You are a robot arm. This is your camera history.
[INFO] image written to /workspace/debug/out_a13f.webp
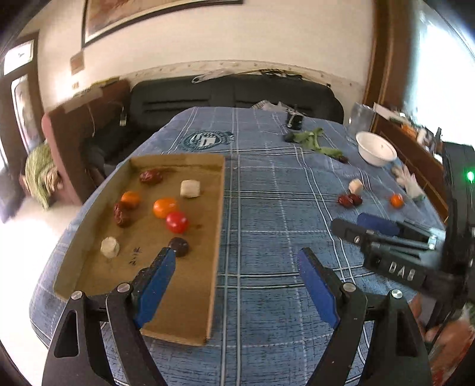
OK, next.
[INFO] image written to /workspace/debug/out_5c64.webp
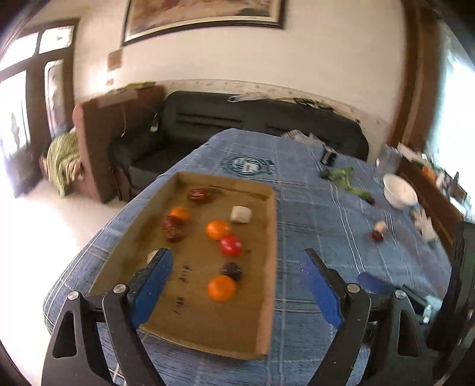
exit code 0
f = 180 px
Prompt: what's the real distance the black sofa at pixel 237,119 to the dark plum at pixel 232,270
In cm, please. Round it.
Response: 135 cm

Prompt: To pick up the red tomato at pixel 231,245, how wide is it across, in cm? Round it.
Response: 3 cm

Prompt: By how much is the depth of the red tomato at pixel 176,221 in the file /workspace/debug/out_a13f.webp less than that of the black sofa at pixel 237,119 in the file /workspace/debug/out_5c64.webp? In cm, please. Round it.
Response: 113 cm

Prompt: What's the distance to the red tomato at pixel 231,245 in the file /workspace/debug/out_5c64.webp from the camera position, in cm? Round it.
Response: 25 cm

